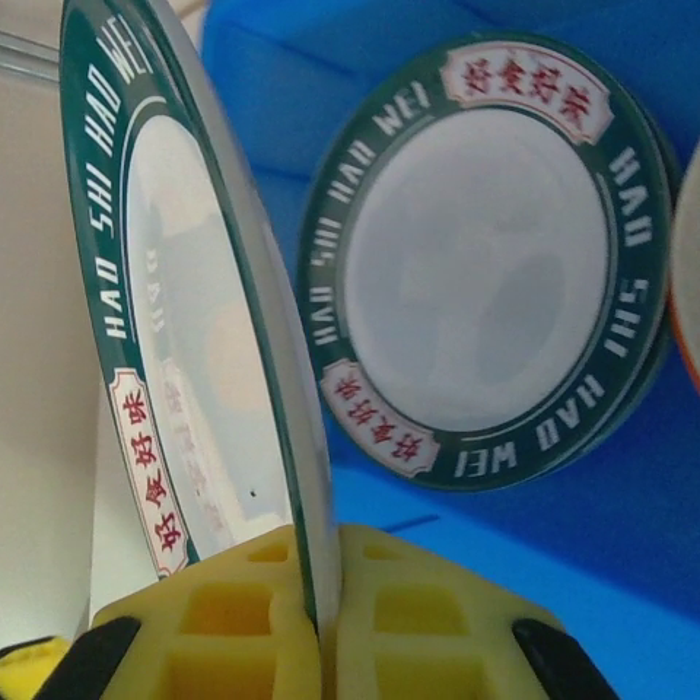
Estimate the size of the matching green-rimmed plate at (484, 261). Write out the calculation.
Actual size ≈ 16.9 cm
Edges: (468, 489), (498, 34)
Size in the image = sqrt((498 - 468)^2 + (489 - 34)^2) = 456 px
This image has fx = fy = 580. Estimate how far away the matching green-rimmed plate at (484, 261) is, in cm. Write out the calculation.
Distance = focal length * actual size / size in the image = 580 * 16.9 / 456 = 21.5 cm
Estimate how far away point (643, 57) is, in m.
0.201
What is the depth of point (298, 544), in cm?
6.6
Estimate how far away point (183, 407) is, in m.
0.179
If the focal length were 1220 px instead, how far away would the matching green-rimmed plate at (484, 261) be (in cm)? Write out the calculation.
Distance = focal length * actual size / size in the image = 1220 * 16.9 / 456 = 45.2 cm
